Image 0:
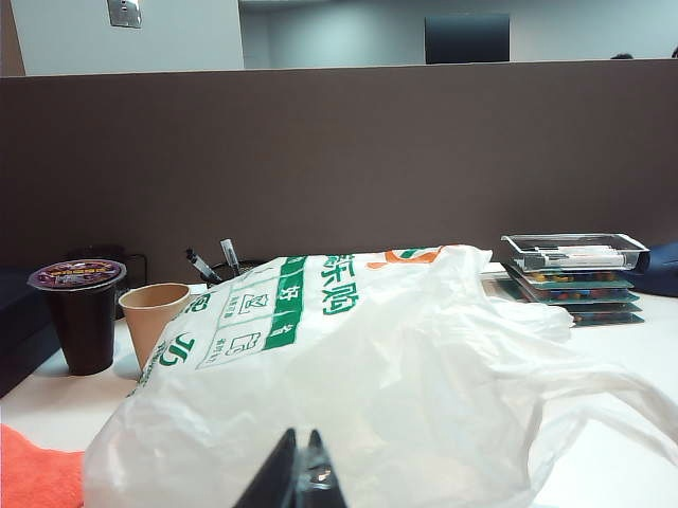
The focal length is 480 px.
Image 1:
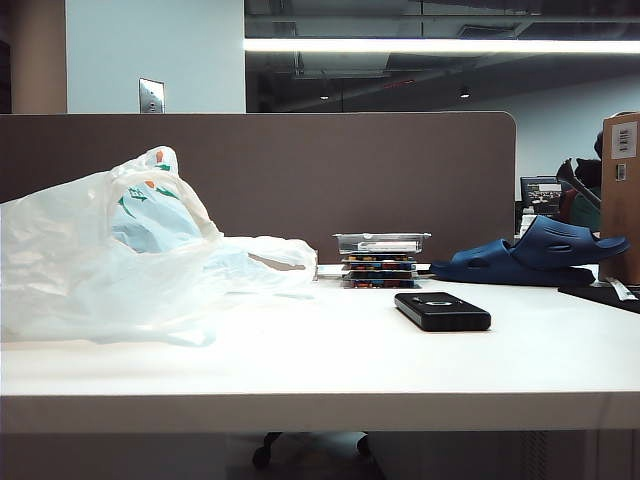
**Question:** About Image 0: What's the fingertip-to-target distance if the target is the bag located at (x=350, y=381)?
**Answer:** 199 mm

